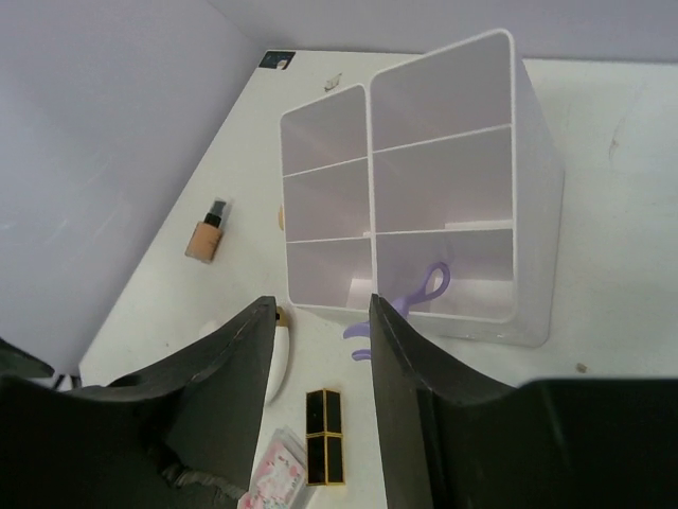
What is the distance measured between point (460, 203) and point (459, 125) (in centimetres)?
5.6

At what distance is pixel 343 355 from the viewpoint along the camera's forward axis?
0.383m

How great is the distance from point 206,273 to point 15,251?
0.364 meters

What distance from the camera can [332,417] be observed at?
348 mm

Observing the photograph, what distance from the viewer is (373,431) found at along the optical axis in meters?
0.334

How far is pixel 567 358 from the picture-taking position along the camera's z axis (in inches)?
10.37

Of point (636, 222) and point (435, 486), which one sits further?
point (636, 222)

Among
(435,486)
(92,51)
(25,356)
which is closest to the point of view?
(435,486)

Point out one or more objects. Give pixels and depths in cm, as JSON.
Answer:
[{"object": "lipstick", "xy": [325, 435], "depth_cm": 33.7}, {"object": "box", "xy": [424, 191], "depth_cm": 31.0}]

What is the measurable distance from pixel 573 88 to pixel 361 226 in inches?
8.33

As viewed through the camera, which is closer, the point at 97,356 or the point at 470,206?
the point at 470,206

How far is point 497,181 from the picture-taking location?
0.274 m

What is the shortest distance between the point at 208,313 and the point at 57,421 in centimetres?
54.5

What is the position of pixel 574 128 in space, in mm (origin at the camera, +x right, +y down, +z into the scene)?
(182, -102, 317)

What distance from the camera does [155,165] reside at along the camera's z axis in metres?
0.765

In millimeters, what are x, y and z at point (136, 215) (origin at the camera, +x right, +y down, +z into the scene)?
(-384, -85, 780)

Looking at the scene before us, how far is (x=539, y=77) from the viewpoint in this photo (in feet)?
1.166

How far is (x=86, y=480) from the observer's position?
0.047m
